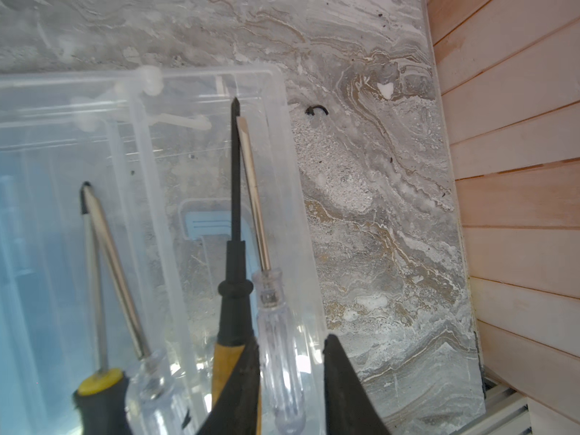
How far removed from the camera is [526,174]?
287 mm

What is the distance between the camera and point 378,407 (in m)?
0.269

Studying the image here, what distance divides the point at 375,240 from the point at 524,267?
0.669ft

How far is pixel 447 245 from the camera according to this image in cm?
29.7

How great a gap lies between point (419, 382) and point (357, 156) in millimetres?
253

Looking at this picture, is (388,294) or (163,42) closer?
(163,42)

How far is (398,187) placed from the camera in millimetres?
277

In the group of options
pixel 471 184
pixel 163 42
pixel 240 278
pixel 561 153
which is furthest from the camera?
pixel 471 184

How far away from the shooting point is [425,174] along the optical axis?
28.8 centimetres

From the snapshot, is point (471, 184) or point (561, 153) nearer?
point (561, 153)

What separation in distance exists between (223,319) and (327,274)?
0.164 metres

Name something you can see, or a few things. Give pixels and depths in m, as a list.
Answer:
- black-and-orange screwdriver (231, 319): 0.102 m

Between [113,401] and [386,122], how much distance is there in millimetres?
303

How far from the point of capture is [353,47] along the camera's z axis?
262mm

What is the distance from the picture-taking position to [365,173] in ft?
0.871

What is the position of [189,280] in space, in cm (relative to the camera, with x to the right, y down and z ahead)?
(-9.0, 5.2, 21.5)

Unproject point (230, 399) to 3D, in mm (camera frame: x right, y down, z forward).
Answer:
(-16, 46, 66)

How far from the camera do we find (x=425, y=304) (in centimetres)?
28.7
